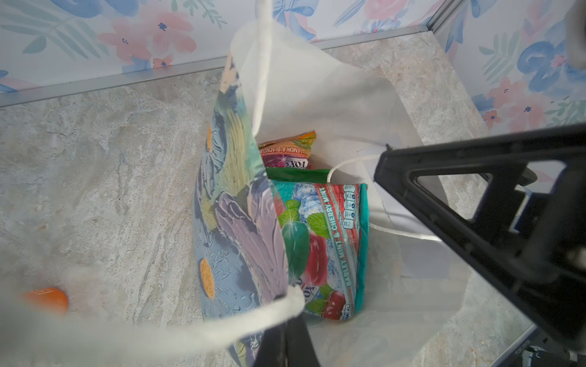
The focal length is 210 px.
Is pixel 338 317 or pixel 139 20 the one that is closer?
pixel 338 317

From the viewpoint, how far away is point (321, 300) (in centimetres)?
19.3

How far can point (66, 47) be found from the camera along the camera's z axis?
323 mm

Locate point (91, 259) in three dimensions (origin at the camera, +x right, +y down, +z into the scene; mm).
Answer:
(-289, 97, 300)

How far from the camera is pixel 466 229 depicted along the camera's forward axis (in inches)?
3.19

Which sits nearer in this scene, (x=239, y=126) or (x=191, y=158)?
(x=239, y=126)

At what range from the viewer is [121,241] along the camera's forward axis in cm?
31.3

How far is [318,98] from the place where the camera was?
177 millimetres

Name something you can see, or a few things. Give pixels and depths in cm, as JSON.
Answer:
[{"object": "teal packet", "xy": [320, 242], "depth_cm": 19.8}, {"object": "orange-capped bottle", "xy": [47, 300], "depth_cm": 25.9}]

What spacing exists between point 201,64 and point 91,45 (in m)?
0.17

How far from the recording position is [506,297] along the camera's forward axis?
70 mm

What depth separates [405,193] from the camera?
0.321 ft

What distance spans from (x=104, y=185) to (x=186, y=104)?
186 millimetres

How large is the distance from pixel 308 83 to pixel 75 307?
40.6cm

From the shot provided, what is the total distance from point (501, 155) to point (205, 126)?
400 mm

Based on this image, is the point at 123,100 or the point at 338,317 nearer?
the point at 338,317

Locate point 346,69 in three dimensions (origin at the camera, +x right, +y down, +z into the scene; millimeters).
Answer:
(42, -79, 147)

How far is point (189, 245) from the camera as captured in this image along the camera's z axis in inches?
13.04
